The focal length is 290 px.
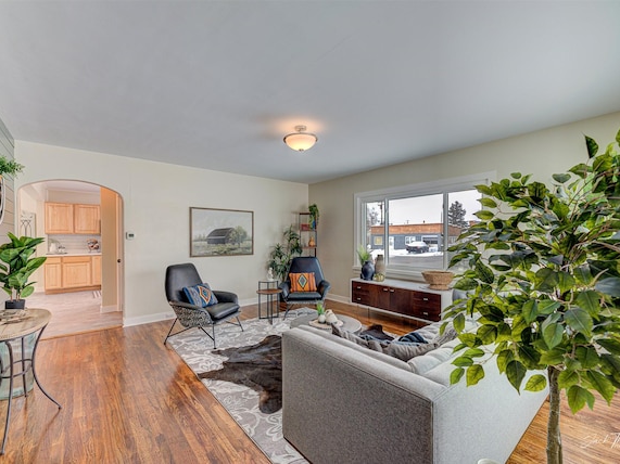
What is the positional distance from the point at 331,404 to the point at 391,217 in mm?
4208

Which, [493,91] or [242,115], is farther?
[242,115]

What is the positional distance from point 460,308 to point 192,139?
3725mm

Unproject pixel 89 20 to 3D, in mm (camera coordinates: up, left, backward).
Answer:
(1245, 1295, -1707)

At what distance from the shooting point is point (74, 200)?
7.79m

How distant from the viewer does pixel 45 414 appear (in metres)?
2.32

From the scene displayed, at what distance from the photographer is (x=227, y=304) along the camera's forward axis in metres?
4.11

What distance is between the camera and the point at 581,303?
65cm

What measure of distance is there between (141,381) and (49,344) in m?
1.98

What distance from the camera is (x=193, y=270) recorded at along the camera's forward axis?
4500mm

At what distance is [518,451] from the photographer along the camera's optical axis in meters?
1.91

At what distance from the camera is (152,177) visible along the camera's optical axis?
189 inches

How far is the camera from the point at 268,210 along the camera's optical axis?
20.4ft

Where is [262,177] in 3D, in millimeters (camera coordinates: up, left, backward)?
(1141, 1001, -6080)

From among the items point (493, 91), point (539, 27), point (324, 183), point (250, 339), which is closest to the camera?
point (539, 27)

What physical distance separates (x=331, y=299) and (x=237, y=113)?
4.39m

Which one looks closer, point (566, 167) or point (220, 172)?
point (566, 167)

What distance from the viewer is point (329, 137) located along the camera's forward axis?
366cm

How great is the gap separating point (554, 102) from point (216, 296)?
461cm

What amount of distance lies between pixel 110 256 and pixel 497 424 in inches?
236

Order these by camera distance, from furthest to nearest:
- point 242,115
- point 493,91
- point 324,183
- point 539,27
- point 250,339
1. point 324,183
2. point 250,339
3. point 242,115
4. point 493,91
5. point 539,27

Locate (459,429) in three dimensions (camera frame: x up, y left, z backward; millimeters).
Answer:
(-856, -646, -1266)

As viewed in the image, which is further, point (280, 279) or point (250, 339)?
point (280, 279)
